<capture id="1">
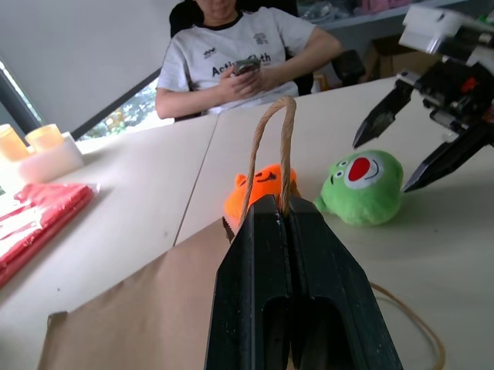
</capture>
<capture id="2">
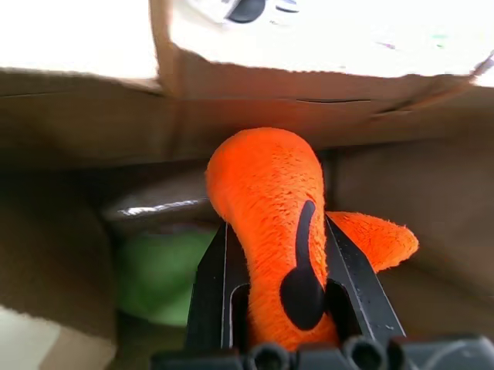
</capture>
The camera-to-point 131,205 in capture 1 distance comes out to 451 millimetres.
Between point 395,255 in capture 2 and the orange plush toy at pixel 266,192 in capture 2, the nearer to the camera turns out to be the orange plush toy at pixel 266,192 in capture 2.
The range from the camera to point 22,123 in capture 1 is 876 millimetres.
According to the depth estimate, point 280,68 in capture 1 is 969 millimetres from the camera.
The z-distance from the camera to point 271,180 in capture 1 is 340 millimetres.
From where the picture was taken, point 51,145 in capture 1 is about 590 millimetres away.
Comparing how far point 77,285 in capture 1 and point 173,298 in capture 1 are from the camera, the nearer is point 173,298 in capture 1.
